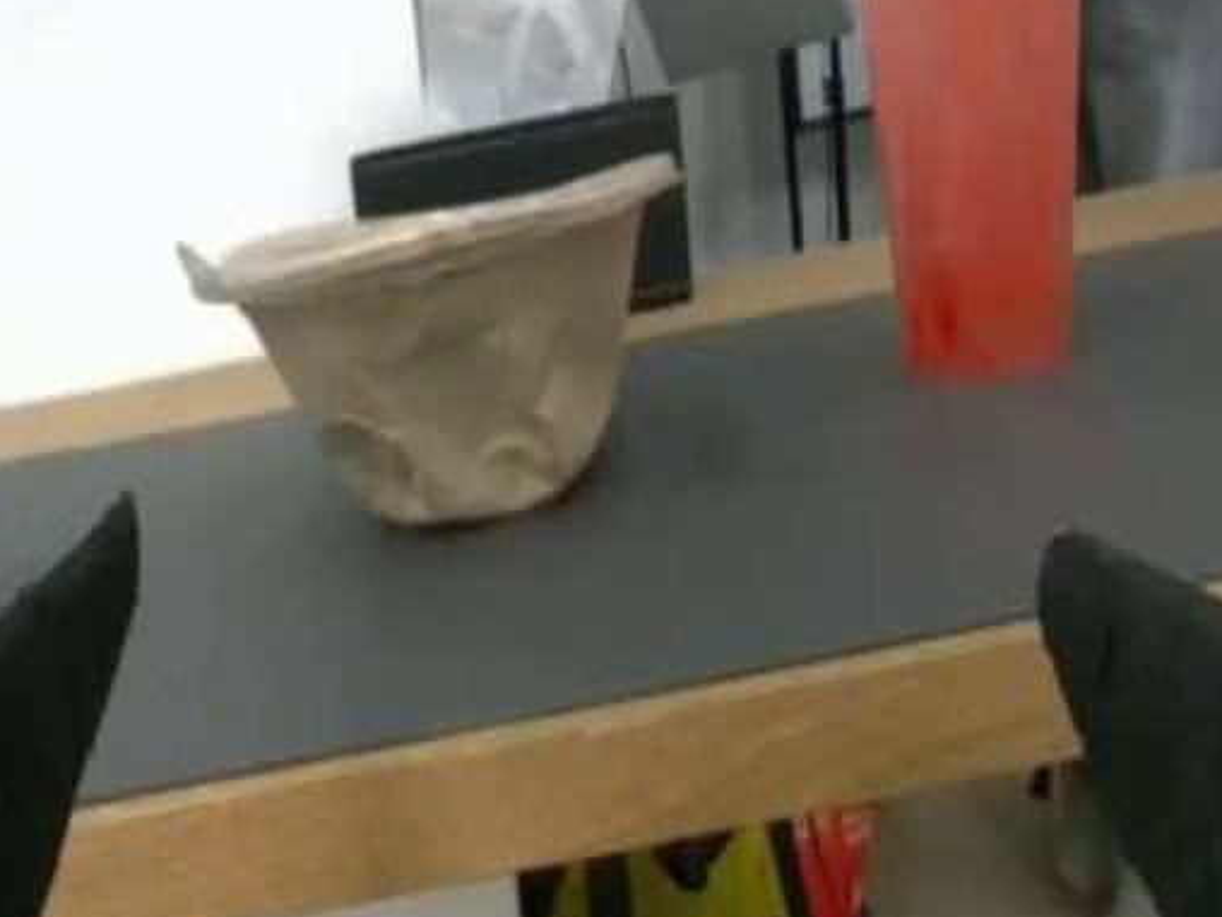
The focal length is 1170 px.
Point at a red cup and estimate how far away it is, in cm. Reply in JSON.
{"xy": [965, 15], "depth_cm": 37.0}
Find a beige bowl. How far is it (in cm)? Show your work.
Location: (453, 340)
Edges: (427, 211), (490, 517)
Size in the image = √((490 - 427)² + (517 - 211)²) = 312 px
True size ≈ 8.4 cm
Depth = focal length · true size / size in the image = 1170 · 8.4 / 312 = 31.5 cm
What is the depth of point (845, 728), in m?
0.238
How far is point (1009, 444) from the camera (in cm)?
33.3
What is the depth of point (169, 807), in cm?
23.8
